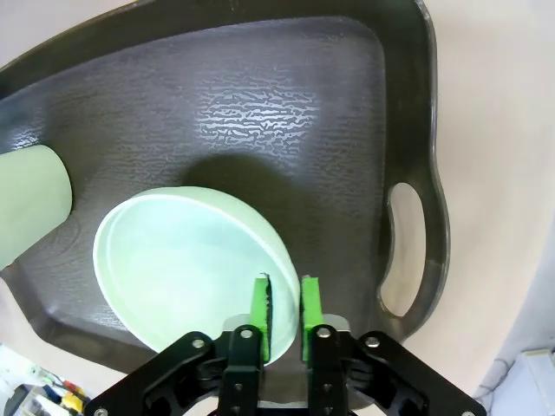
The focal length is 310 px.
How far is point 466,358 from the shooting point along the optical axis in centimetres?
21.7

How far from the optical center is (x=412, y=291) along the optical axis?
0.567 ft

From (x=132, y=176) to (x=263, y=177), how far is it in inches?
3.43

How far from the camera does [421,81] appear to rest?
0.122m

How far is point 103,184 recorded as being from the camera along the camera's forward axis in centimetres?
19.6

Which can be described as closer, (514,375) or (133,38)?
(133,38)

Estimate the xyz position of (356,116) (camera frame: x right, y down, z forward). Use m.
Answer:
(0.040, -0.050, 0.153)

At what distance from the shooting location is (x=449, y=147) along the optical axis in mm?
153

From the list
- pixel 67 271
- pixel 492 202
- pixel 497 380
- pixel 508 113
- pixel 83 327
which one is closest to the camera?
pixel 508 113

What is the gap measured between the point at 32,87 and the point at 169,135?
0.443 feet

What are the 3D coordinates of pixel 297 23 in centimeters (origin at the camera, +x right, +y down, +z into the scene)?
(0.9, -9.5, 13.8)

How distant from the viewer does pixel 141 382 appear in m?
0.080

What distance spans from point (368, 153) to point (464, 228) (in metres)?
0.079

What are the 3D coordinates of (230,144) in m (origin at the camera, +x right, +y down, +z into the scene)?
(-0.026, -0.038, 0.168)

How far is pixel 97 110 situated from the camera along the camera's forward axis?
0.569 feet

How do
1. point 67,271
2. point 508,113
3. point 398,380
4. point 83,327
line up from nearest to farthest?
1. point 398,380
2. point 508,113
3. point 67,271
4. point 83,327

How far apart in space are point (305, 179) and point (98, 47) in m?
0.149

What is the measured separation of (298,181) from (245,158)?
0.032 m

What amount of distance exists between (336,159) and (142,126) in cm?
11.4

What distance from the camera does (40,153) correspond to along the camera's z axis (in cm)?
18.2

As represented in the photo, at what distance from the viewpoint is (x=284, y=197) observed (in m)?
0.178

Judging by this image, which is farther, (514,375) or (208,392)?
(514,375)

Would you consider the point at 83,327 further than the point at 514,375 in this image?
No
